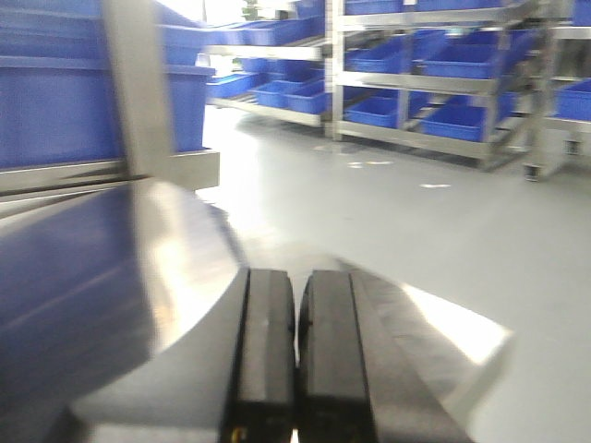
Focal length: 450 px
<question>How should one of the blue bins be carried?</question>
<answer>Hold it level with a firm grip on opposite sides so nothing inside spills.</answer>
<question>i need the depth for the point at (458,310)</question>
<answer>14.6 in.</answer>
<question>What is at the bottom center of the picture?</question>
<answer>Dark gripper fingers</answer>
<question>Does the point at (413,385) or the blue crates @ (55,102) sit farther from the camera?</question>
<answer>The blue crates @ (55,102).</answer>
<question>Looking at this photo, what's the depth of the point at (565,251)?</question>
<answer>73.9 in.</answer>
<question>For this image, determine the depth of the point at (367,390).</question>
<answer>2.9 in.</answer>
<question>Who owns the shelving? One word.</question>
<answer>Unknown</answer>
